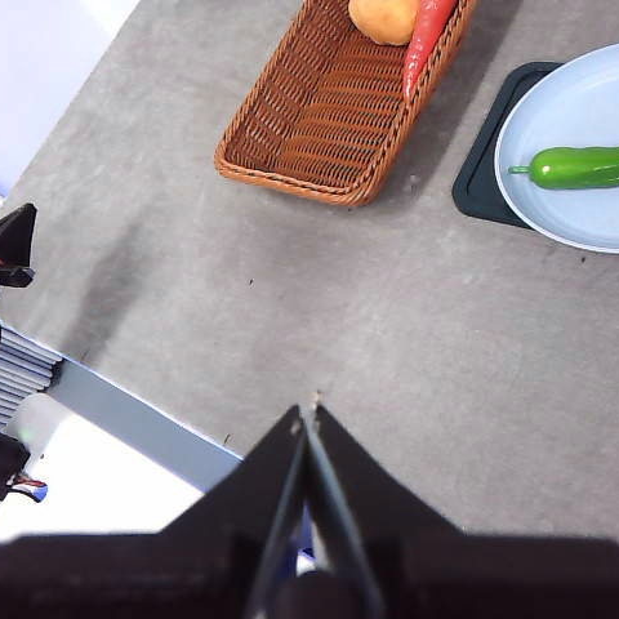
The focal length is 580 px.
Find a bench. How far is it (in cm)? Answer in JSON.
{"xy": [427, 347], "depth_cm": 46.7}
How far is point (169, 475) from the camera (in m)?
0.538
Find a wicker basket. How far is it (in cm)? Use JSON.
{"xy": [324, 134], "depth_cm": 59.8}
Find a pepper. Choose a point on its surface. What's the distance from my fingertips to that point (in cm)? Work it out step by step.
Where the fingertips would meet: pixel (311, 447), depth ≈ 12.3 cm
Pepper: pixel (618, 164), depth ≈ 42.5 cm
Ahead = object depth - fingertip depth = 42.5 - 12.3 = 30.2 cm
Right of the fingertips ≈ 22.5 cm
Down from the fingertips ≈ -13.4 cm
Total distance = √(ahead² + right² + down²) = √(30.2² + 22.5² + (-13.4)²) = 40.0 cm
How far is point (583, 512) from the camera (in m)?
0.375
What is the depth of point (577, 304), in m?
0.430
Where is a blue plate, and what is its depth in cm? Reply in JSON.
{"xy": [606, 219], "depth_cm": 44.1}
